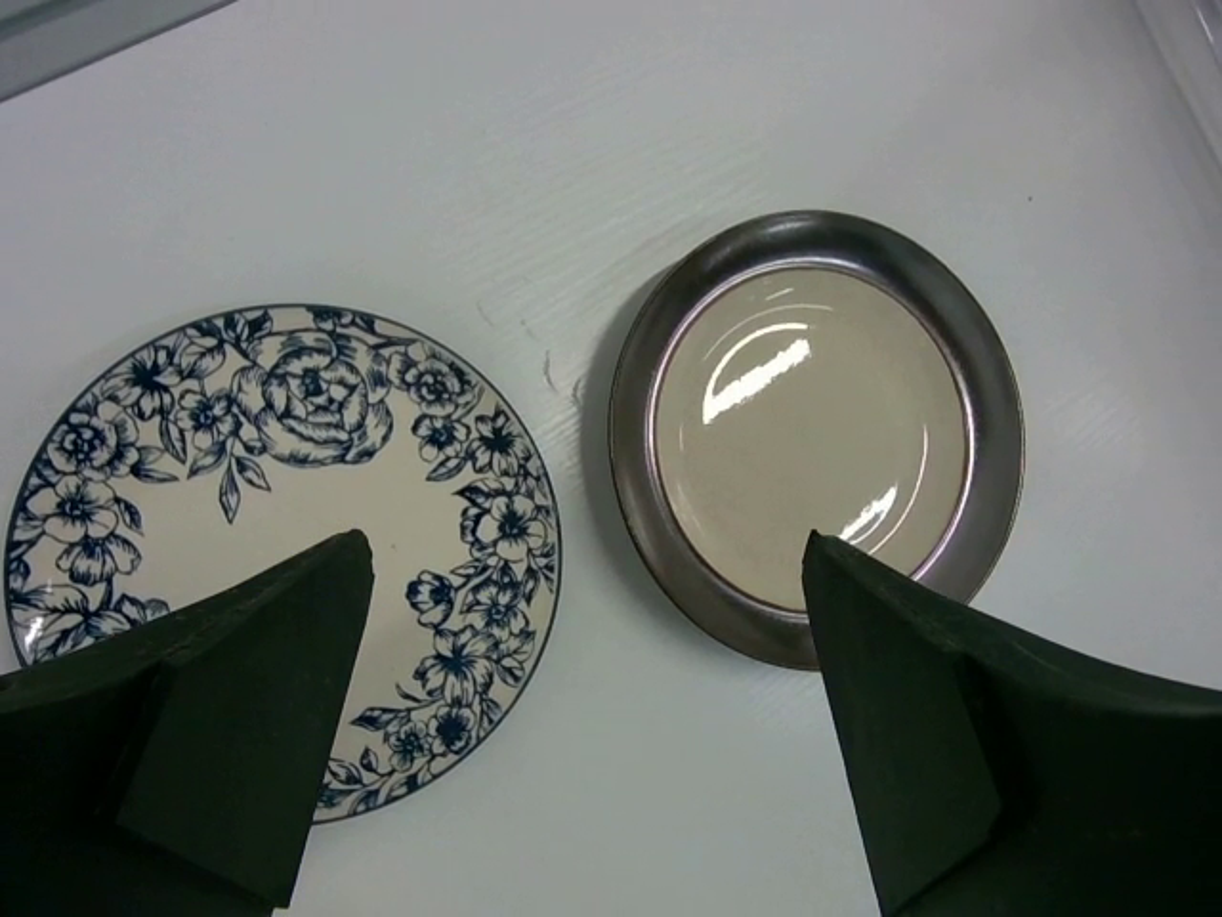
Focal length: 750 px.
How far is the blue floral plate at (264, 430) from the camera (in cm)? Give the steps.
True size ≈ 21.5 cm
Edge pixels: (65, 413), (533, 665)
Size in pixels = sqrt((533 - 65)^2 + (665 - 413)^2) = 532 px
Distance from the camera = focal length * true size / size in pixels = 750 * 21.5 / 532 = 30.3 cm
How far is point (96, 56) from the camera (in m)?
0.317
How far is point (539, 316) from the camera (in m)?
0.358
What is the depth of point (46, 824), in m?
0.066
